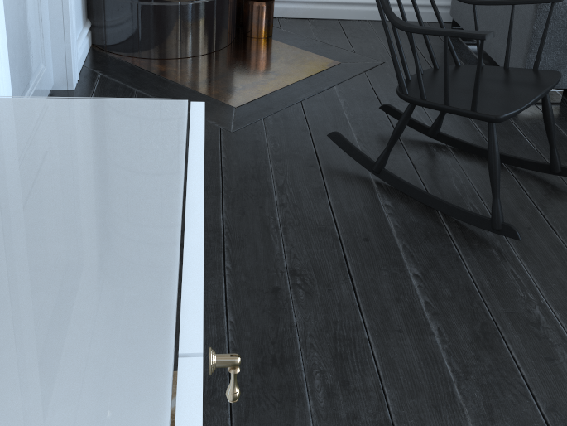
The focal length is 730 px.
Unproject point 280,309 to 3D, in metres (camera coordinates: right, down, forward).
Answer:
(-0.01, 0.24, 1.94)

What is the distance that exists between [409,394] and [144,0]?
86.0 inches

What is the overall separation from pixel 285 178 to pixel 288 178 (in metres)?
0.01

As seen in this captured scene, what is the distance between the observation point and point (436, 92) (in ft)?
7.63

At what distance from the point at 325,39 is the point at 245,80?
74cm

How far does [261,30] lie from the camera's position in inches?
143

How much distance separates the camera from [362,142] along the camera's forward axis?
2758mm

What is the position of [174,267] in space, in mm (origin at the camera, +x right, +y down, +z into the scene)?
(-1433, 692, 9841)

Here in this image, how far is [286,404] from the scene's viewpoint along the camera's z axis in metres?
1.68

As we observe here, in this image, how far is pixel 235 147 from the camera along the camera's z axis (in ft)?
8.72

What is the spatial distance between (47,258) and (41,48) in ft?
24.0

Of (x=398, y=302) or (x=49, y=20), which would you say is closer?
(x=398, y=302)

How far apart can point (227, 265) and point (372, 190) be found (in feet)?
2.09

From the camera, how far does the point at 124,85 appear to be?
307 cm

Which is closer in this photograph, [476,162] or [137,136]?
[476,162]

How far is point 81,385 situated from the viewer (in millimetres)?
9196

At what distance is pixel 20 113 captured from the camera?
392 inches

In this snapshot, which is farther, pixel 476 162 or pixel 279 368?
pixel 476 162

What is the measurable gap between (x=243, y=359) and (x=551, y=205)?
124 centimetres

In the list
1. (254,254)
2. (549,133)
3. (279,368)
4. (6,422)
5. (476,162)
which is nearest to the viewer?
(279,368)

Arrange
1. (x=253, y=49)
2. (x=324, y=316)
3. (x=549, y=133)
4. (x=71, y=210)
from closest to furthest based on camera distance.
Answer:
1. (x=324, y=316)
2. (x=549, y=133)
3. (x=253, y=49)
4. (x=71, y=210)

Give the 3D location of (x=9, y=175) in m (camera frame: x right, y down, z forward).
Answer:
(-3.64, -0.51, 9.78)

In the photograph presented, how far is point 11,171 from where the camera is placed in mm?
9796
